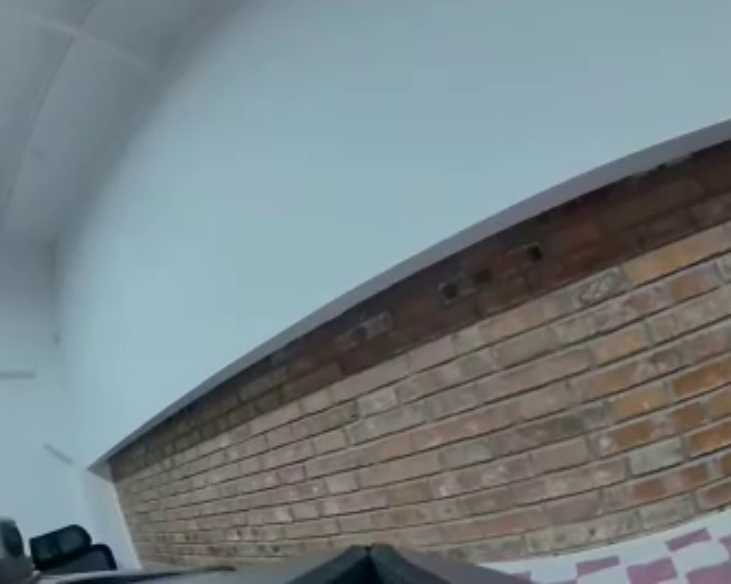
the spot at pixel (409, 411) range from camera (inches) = 28.3
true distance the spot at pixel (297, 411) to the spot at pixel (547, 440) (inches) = 25.7
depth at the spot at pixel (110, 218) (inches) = 60.4
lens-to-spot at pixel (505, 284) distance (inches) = 26.2
